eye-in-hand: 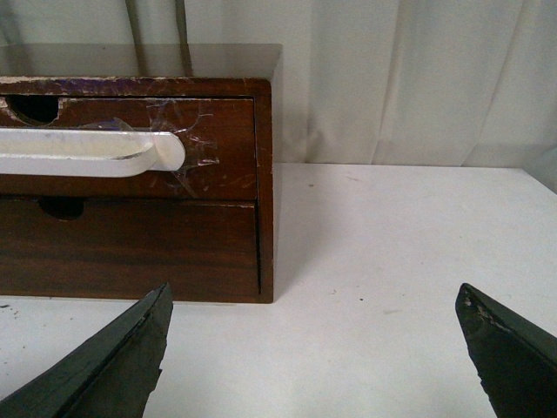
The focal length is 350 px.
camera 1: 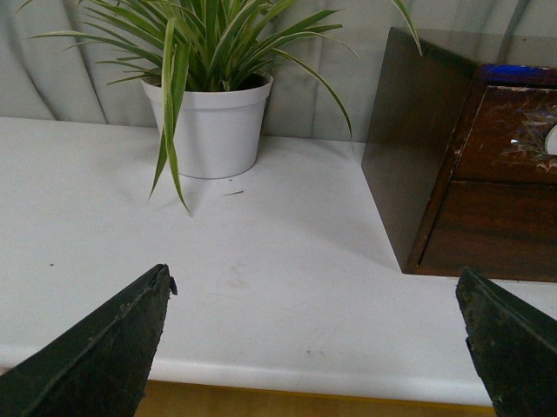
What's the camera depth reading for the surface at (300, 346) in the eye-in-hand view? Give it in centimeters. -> 30.5
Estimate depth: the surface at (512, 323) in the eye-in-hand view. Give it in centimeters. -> 8.1
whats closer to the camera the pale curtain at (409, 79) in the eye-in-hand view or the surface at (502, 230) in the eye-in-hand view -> surface at (502, 230) in the eye-in-hand view
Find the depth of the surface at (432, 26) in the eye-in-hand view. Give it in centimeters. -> 50.0
